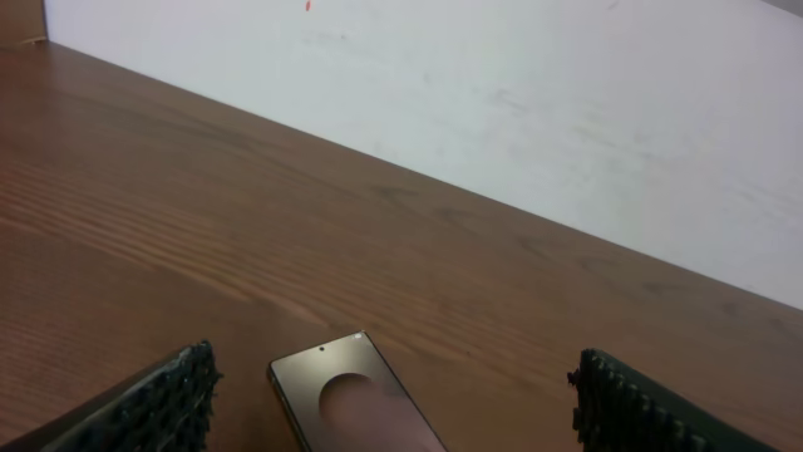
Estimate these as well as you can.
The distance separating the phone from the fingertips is 7.1 in.
